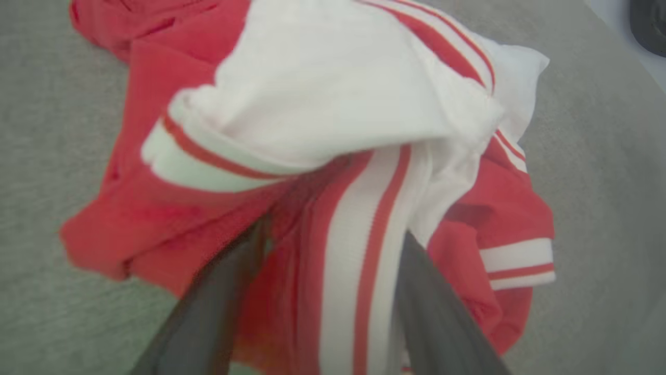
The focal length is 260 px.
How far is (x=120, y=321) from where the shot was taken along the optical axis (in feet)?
0.286

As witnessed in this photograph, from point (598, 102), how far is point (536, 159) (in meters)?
0.128

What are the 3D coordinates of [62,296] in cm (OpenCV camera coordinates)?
(-9.6, 4.2, 8.5)

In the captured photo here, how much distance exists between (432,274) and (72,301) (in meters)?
0.122

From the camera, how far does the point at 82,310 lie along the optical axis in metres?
0.085

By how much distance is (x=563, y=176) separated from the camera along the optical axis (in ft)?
0.563

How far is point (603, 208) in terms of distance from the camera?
176mm

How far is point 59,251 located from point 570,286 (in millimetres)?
258

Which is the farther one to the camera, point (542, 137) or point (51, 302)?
point (542, 137)

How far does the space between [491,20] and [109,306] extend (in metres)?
0.314

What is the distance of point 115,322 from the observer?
87 millimetres

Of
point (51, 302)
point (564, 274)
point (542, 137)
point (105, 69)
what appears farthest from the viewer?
point (542, 137)

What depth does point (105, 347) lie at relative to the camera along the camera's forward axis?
0.276ft

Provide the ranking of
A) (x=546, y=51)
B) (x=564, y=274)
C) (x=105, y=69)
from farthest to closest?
(x=546, y=51), (x=564, y=274), (x=105, y=69)

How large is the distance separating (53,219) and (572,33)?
1.410 feet

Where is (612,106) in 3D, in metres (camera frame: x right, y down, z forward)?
(0.266, -0.069, 0.226)

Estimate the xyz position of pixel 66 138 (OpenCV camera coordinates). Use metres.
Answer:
(-0.112, -0.017, 0.102)

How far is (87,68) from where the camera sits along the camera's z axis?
11.5 cm

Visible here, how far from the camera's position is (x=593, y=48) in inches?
10.22

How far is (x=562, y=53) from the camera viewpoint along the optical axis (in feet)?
0.749

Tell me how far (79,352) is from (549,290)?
225mm

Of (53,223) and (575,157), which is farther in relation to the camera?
(575,157)

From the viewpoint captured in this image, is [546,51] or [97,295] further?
[546,51]
